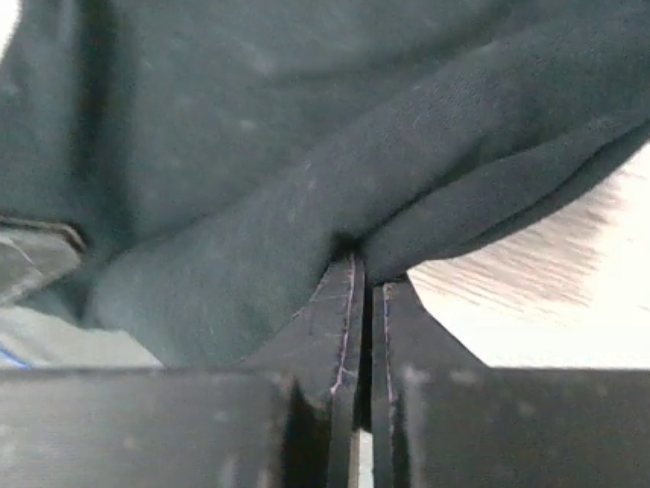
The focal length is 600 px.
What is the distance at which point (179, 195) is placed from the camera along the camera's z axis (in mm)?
194

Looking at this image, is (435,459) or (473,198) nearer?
(435,459)

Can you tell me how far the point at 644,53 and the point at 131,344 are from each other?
0.739 feet

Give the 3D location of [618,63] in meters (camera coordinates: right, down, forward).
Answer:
(0.067, -0.041, 0.127)

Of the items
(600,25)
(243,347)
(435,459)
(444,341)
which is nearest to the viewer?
(435,459)

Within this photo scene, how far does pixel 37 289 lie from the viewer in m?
0.194

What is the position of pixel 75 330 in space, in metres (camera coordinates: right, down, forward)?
(-0.114, 0.039, 0.286)

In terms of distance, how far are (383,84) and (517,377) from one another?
13.7cm

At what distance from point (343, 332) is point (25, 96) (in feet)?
0.484

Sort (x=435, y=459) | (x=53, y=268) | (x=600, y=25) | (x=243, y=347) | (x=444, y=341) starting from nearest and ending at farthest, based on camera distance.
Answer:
(x=435, y=459), (x=444, y=341), (x=600, y=25), (x=243, y=347), (x=53, y=268)

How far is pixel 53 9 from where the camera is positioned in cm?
19.2

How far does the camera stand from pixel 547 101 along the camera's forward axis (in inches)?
5.19

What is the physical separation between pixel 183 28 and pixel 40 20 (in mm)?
48

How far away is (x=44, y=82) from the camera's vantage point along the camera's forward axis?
7.54 inches

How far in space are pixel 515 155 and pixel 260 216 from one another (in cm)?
6.8

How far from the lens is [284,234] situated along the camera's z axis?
0.498 feet

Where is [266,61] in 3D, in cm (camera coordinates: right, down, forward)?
(-1.7, -5.4, 17.4)

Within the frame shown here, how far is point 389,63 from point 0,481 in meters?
0.144

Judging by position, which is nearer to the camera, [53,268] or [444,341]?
[444,341]

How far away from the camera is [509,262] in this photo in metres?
0.168

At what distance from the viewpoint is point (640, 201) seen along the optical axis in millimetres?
145

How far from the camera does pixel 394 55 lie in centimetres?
15.7

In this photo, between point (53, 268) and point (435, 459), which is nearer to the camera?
point (435, 459)
